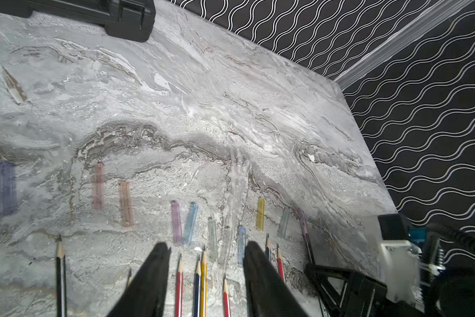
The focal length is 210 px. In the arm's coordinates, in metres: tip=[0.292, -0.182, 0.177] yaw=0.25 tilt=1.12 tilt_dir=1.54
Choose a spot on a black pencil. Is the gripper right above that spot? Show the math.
Black pencil: at (61, 285)
Spot straight below the gripper: (131, 270)
Error right in the picture: about -0.057 m
Error up in the picture: about -0.011 m
Picture right, in the arm's axes = (cos(yaw), sin(yaw)) = (cos(0.25), sin(0.25)) = (0.969, 0.247)
Picture up, in the arm's axes = (-sin(yaw), cos(yaw)) = (-0.247, 0.969)
Move = error right * picture right + error up * picture up = -0.057 * (0.969, 0.247) + (-0.011) * (-0.247, 0.969) = (-0.053, -0.025) m
Goal = tip + move = (0.292, -0.182) + (-0.053, -0.025) = (0.239, -0.207) m
Distance to move = sqrt((-0.053)^2 + (-0.025)^2) = 0.059 m
Lined up (within 0.02 m)? 0.059 >= 0.02, so no
